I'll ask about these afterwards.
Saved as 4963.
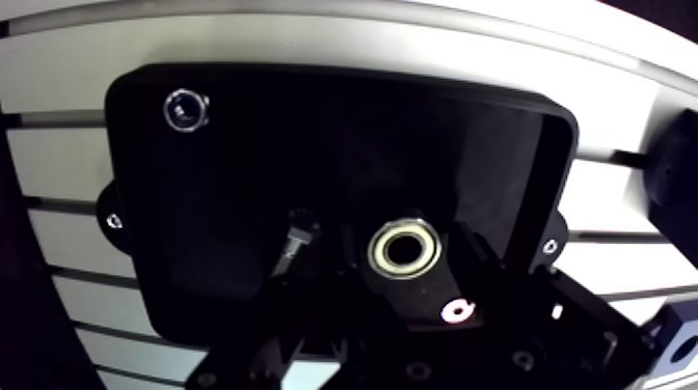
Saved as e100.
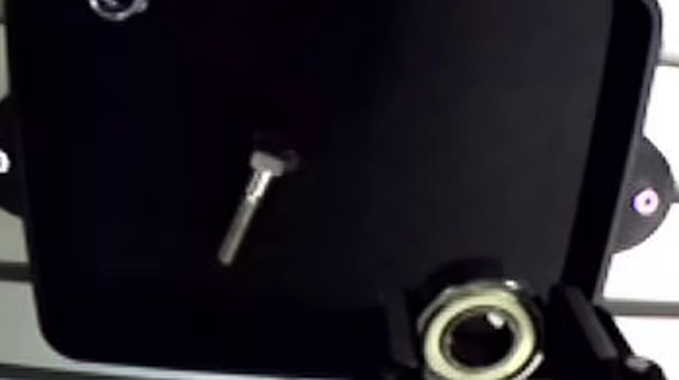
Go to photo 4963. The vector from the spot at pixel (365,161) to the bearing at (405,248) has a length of 5 centimeters.
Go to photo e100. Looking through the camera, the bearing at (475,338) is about 18 centimeters away.
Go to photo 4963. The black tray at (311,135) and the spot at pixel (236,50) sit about 5 centimeters from each other.
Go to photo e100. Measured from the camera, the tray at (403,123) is 23 centimeters away.
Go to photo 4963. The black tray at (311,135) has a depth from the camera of 16 centimeters.
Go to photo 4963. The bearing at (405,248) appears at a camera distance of 18 centimeters.
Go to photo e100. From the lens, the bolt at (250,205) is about 24 centimeters away.
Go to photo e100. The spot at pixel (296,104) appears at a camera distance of 23 centimeters.
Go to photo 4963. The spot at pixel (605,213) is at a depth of 19 centimeters.
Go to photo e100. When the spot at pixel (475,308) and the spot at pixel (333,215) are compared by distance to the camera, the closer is the spot at pixel (475,308).
